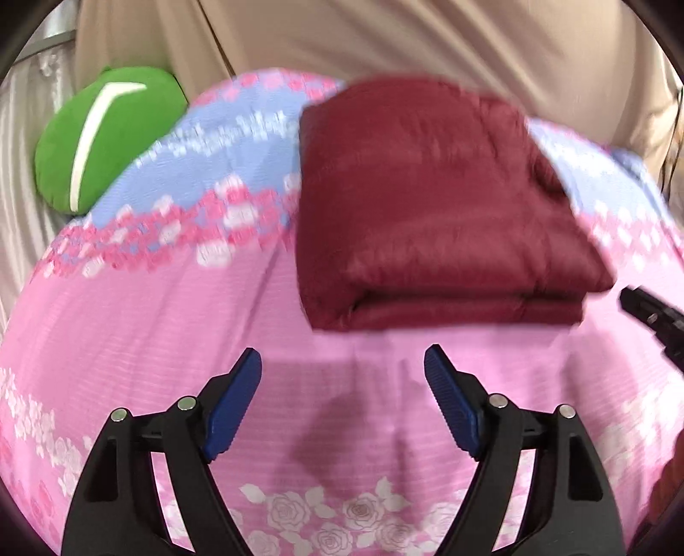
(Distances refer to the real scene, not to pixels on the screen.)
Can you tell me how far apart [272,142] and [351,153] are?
210 mm

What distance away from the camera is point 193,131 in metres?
0.32

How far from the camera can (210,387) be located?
0.08m

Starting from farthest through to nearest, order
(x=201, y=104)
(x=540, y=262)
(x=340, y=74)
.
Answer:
(x=340, y=74), (x=201, y=104), (x=540, y=262)

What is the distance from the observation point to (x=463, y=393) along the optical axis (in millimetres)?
73

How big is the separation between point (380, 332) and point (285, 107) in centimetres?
37.1

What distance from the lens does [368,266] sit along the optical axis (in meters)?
0.10

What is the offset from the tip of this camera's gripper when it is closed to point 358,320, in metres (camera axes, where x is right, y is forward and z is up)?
(0.009, 0.000, 0.014)

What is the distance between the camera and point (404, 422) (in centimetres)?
11.4

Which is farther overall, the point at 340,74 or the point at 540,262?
the point at 340,74

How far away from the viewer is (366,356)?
0.14 metres

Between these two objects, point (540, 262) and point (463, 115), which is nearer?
point (540, 262)

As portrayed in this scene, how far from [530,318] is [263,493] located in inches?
7.00

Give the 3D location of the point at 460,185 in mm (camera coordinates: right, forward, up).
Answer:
(62, 119, 48)

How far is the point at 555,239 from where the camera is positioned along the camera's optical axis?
0.353 feet

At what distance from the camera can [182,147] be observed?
0.31 m

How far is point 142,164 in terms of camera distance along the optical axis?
292mm

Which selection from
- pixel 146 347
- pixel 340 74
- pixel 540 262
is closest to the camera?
pixel 540 262

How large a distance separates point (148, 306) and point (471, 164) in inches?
9.18

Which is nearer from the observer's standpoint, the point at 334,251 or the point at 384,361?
the point at 334,251

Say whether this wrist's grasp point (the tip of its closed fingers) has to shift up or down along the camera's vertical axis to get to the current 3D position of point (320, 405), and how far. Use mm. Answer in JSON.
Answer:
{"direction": "down", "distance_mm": 28}

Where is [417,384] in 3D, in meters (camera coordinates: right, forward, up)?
(0.041, 0.128, -0.056)

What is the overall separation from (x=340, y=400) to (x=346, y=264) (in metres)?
0.07

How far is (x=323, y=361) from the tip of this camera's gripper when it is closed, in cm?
1.4

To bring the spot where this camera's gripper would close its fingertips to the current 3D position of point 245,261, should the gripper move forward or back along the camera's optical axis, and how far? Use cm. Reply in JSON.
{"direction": "forward", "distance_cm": 5.0}

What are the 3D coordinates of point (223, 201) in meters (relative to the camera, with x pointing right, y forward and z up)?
(-0.114, 0.230, 0.075)

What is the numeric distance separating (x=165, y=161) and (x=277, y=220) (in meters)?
0.25
